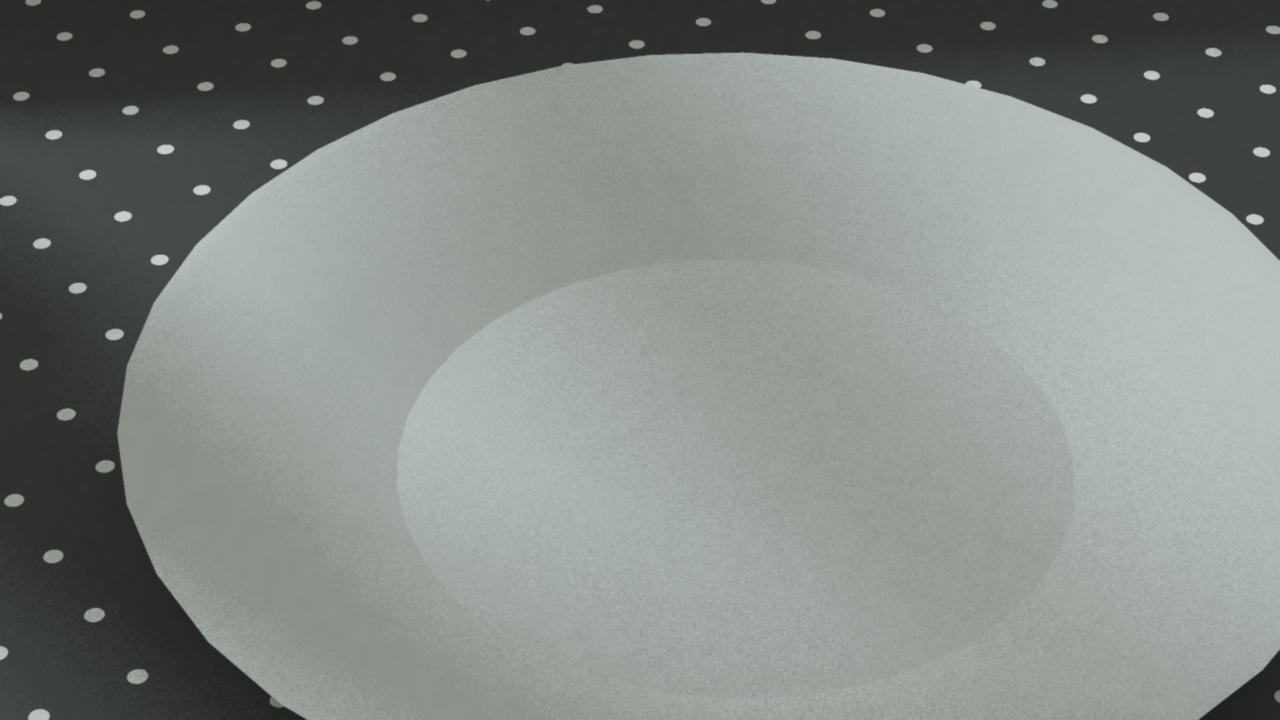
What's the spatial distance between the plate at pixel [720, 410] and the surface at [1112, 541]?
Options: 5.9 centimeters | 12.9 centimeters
5.9 centimeters
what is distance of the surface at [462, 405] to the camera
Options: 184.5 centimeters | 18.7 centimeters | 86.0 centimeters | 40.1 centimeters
40.1 centimeters
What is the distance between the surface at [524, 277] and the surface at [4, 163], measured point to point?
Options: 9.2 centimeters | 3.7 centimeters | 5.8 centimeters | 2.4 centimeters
9.2 centimeters
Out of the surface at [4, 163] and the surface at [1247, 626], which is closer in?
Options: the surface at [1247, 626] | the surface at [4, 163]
the surface at [1247, 626]
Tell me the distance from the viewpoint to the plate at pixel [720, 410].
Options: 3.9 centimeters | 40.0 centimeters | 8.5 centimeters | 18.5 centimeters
40.0 centimeters
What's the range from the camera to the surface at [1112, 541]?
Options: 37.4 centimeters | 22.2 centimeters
37.4 centimeters
